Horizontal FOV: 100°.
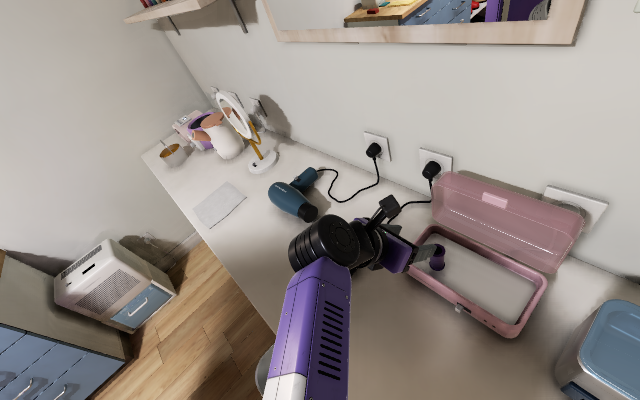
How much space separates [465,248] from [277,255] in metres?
0.49

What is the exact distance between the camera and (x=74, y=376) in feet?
4.49

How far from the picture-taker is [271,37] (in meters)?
0.80

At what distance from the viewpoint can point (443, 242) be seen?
0.63m

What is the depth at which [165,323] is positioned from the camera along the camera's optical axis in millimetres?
1717

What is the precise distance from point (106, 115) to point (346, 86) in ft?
4.77

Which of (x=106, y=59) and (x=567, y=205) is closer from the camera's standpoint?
(x=567, y=205)

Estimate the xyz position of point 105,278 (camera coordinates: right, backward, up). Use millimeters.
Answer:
(-1184, -1485, -433)

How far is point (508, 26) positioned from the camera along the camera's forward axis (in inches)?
14.26

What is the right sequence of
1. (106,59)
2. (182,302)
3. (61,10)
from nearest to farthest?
(61,10) < (106,59) < (182,302)

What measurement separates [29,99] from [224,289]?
1376 mm

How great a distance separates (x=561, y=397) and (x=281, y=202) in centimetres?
72.0

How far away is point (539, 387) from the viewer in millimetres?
444

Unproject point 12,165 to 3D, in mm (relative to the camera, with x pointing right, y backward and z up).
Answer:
(-1495, -1308, 168)

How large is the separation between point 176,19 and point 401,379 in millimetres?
1600

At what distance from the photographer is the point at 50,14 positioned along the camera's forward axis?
120.2cm

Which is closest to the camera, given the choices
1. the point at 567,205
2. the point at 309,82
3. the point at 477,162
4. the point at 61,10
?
the point at 567,205

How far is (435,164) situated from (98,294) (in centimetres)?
183.2

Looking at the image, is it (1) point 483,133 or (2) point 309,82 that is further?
(2) point 309,82

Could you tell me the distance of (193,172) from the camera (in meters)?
1.29

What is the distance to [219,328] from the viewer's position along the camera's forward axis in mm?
1574

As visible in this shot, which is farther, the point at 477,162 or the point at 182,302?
the point at 182,302

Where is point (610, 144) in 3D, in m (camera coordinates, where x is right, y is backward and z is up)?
(0.415, -0.384, 0.079)
